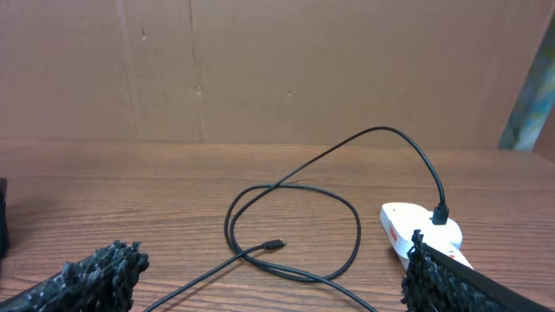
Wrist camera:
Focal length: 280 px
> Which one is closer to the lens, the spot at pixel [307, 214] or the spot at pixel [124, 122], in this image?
spot at pixel [307, 214]
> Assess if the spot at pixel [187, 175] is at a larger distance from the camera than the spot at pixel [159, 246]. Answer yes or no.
yes
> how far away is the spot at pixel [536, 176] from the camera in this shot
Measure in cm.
51.9
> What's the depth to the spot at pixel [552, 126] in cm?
58.5
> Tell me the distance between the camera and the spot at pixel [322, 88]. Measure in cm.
58.9
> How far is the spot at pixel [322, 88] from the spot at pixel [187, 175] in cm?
32.1
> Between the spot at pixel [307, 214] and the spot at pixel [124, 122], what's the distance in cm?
47.5
